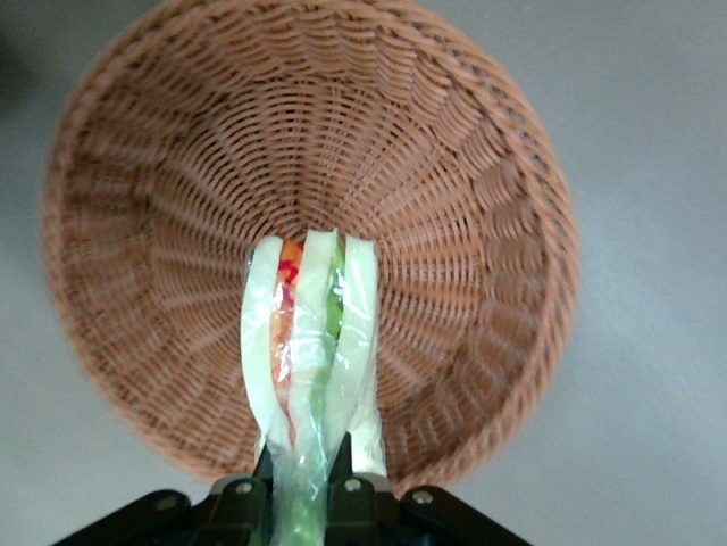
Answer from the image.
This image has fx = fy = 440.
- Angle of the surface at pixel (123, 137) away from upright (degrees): 32
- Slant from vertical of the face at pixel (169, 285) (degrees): 85
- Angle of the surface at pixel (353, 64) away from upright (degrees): 25
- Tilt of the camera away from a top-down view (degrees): 18
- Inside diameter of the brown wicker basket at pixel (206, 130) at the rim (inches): 10.5
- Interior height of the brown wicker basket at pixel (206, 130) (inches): 1.7
